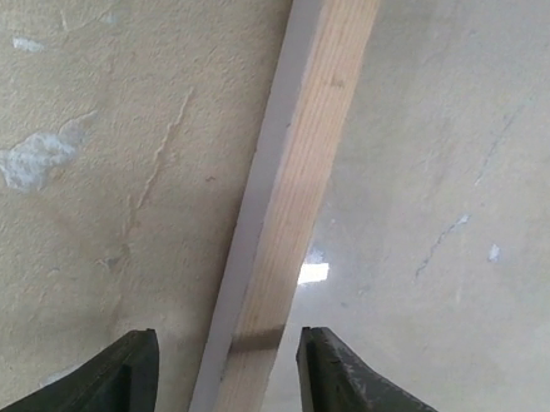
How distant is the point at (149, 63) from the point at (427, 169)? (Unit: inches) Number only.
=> 4
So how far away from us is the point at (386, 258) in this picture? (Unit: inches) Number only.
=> 7
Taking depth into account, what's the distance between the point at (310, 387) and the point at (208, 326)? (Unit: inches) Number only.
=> 2
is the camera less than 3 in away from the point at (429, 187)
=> no
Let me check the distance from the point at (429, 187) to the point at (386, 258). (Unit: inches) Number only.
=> 1
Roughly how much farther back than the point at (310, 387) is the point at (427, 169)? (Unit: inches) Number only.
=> 2
